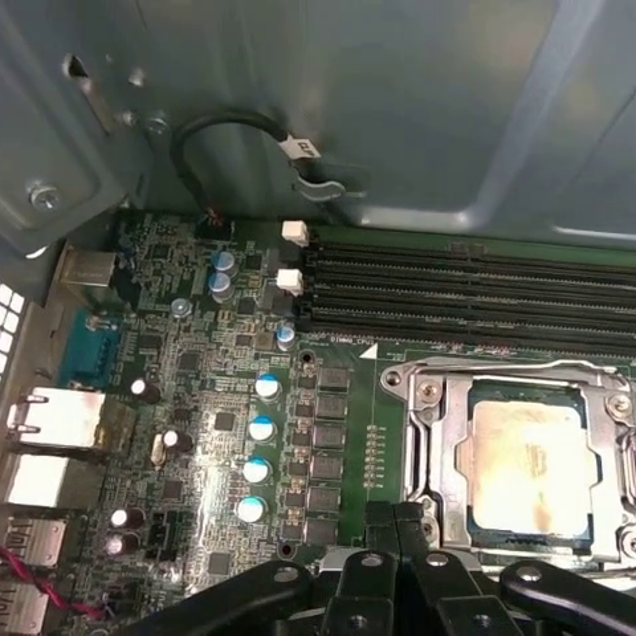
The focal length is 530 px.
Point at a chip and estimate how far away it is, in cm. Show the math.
Location: (322, 500)
Edges: (306, 499), (339, 499)
Size in the image = 339 - 306 = 33 px
Real size ≈ 1.1 cm
Depth = focal length × real size / size in the image = 530 × 1.1 / 33 = 17.7 cm
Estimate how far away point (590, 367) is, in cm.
19.4
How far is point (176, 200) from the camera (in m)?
0.20
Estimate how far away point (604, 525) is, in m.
0.17
